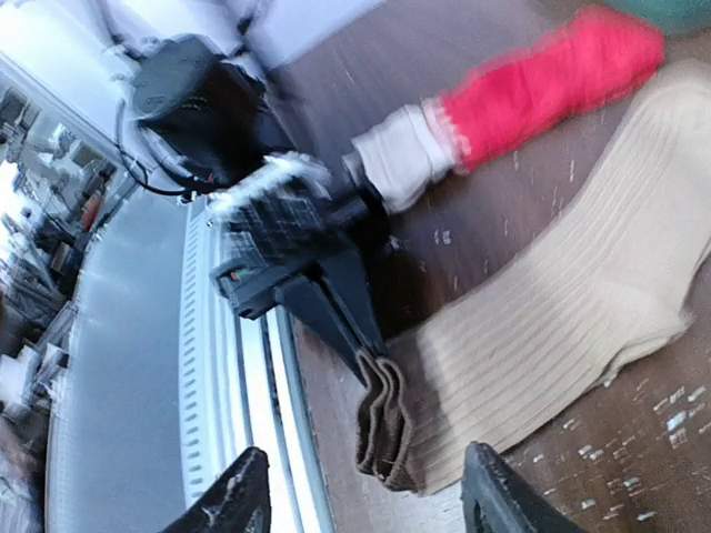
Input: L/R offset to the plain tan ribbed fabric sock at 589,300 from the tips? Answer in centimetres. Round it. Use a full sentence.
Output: In the left-right direction, the plain tan ribbed fabric sock at 589,300 is displaced from the claw by 12 centimetres to the right.
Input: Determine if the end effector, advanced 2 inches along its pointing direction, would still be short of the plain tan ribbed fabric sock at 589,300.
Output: Yes.
